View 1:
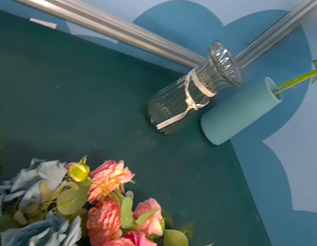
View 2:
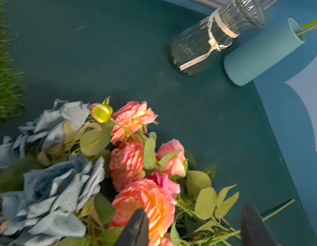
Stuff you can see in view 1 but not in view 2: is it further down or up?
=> up
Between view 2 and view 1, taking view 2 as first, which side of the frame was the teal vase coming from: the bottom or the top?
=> the top
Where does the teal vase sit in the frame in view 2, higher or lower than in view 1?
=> higher
